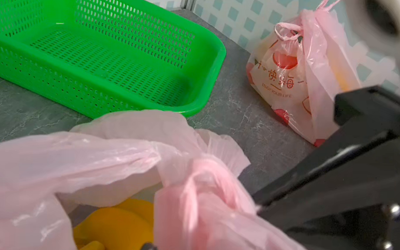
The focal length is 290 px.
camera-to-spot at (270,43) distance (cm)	57.7
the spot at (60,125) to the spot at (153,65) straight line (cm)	22.8
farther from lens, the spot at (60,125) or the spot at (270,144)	spot at (270,144)
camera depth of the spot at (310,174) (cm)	14.1
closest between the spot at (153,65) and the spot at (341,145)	spot at (341,145)
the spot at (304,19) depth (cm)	52.0
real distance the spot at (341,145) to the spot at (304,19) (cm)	43.6
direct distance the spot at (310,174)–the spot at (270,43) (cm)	47.8
